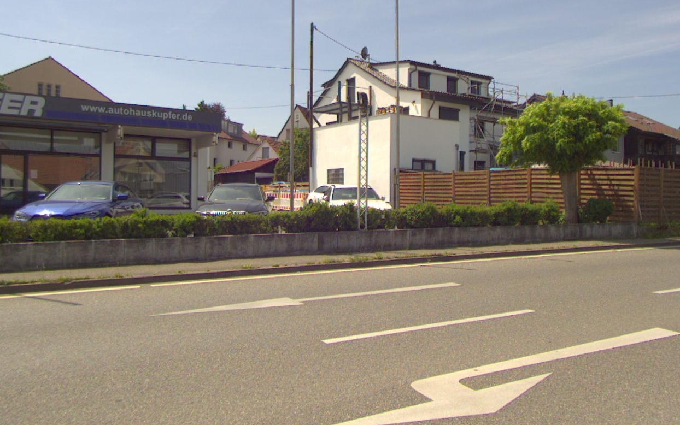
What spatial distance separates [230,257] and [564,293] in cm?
555

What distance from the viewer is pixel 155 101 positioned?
19.4 metres

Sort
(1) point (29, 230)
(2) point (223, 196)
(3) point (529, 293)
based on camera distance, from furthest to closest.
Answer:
(2) point (223, 196)
(1) point (29, 230)
(3) point (529, 293)

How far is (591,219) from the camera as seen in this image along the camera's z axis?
16818 millimetres

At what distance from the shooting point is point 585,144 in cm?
1670

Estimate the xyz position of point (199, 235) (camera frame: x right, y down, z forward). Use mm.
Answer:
(-2704, 418, 10212)

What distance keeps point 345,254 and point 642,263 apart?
6.06 meters

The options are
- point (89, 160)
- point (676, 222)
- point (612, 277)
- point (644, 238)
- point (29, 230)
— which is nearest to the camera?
point (29, 230)

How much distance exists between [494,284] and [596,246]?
281 inches

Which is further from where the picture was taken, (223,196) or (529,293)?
(223,196)

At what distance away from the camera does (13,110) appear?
1652 cm

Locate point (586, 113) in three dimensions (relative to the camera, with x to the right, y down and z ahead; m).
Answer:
(7.27, -2.83, 16.33)

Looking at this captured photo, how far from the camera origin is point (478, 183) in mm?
22363

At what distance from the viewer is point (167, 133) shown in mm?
22012

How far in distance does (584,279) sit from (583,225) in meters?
8.12

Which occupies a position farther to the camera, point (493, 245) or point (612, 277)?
point (493, 245)

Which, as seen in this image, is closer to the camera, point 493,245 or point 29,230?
point 29,230

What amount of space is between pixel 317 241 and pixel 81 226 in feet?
15.6

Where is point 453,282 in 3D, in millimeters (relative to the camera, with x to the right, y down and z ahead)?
(1750, 1040, 8579)

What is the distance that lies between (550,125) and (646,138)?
1752 inches

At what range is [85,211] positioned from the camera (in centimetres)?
1076

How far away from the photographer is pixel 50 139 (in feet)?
64.9

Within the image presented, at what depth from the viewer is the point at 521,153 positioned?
17631 mm
